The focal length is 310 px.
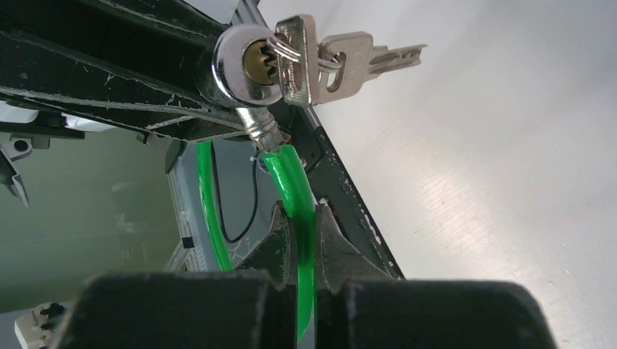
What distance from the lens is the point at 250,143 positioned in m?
0.574

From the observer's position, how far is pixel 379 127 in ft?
1.195

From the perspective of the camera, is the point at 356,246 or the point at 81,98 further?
the point at 356,246

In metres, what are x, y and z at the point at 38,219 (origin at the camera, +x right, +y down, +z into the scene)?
(-1.419, 0.231, 1.613)

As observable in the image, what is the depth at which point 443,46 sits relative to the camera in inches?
12.10

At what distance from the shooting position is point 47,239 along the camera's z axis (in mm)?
1648

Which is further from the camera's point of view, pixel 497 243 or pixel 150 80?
pixel 497 243

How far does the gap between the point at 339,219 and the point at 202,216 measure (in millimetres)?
446

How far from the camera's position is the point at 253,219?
0.553m

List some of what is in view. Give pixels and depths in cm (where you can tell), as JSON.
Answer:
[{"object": "green cable", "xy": [295, 196]}, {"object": "keyhole", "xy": [255, 62], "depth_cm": 10.1}]

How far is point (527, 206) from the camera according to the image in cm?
25.0

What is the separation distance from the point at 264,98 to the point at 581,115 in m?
0.246

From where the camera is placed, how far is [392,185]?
349 millimetres

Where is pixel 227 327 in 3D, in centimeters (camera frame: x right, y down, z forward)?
(-0.8, 1.5, 3.1)

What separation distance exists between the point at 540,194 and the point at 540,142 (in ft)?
0.134

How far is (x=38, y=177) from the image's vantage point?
62.26 inches

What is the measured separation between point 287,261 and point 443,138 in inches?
10.51

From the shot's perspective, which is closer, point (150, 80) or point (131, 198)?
point (150, 80)
